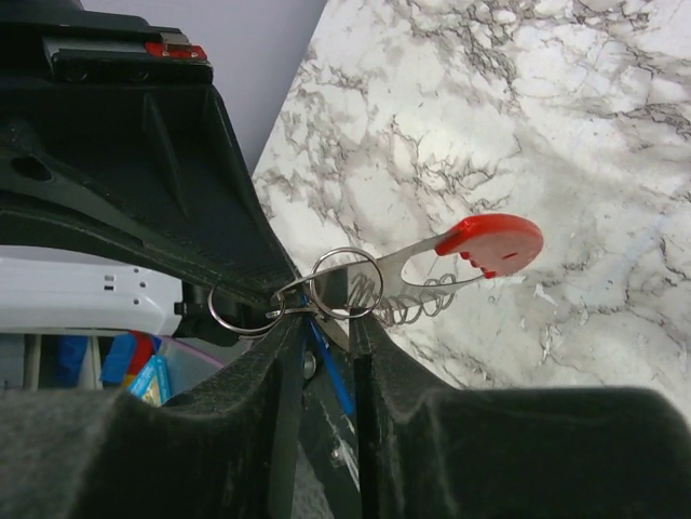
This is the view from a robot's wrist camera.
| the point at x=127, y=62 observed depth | 13.4 cm. |
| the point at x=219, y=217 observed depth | 14.2 cm. |
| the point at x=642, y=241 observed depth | 25.4 cm. |
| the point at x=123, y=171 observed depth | 13.7 cm. |
